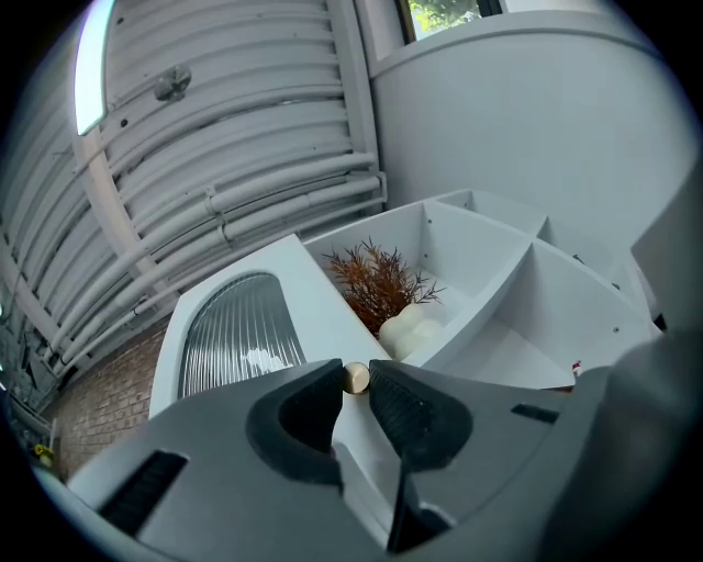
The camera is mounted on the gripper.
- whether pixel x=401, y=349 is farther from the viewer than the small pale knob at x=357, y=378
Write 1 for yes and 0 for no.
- 1
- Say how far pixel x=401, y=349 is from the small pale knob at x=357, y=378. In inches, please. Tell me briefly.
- The Euclidean distance from pixel x=401, y=349 to the small pale knob at x=357, y=378 measures 5.3 in.
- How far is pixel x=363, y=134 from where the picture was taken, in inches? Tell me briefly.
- From the viewpoint of this photo, pixel x=363, y=134 is 38.1 in away.
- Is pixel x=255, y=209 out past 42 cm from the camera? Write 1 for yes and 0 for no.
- 1
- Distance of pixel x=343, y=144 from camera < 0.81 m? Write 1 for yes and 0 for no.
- 0
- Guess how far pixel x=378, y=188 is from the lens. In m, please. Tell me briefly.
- Pixel x=378, y=188 has a depth from the camera of 1.048 m.
